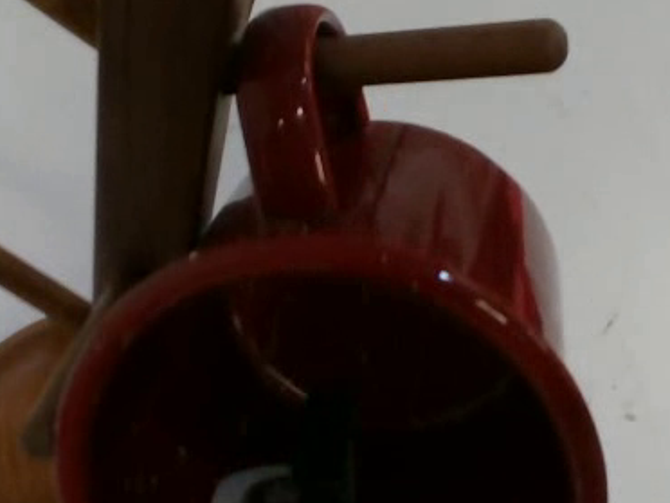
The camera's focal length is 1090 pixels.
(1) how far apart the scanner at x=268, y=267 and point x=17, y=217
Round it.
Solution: Not in this picture.
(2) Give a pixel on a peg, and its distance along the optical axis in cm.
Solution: x=438, y=53, 18 cm
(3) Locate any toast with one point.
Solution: Can't see any toast.
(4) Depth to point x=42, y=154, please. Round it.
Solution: About 51 cm.
